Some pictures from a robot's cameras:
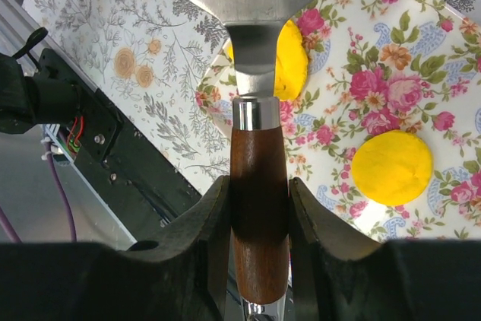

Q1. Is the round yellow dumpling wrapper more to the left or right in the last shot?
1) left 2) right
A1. 2) right

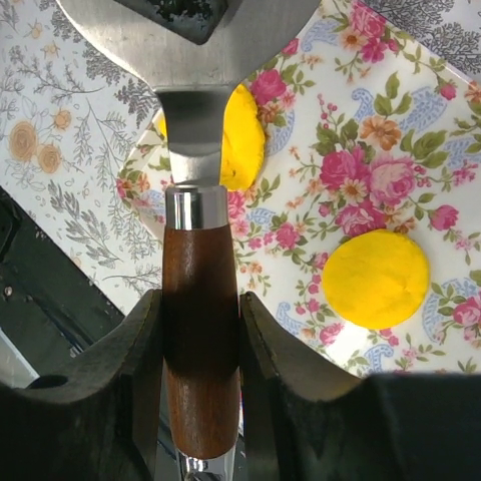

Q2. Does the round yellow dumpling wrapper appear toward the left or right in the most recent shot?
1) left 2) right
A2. 2) right

